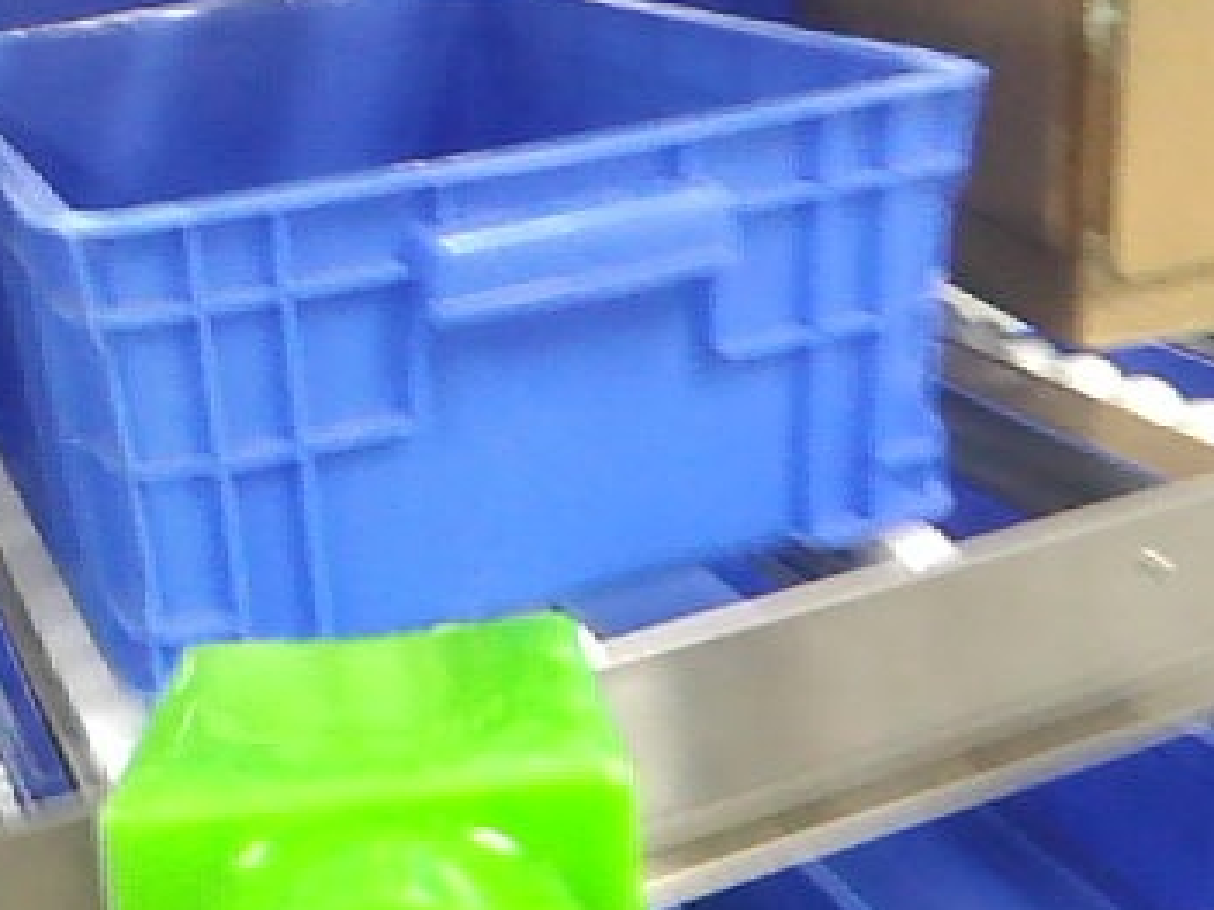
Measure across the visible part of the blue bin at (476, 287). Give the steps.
Actual size ≈ 31.6 cm
Edge pixels: (34, 367), (950, 203)
Size in pixels = sqrt((950 - 34)^2 + (367 - 203)^2) = 931 px
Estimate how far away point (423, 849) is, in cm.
9.9
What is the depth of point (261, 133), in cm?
97.8
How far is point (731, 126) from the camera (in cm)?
54.4
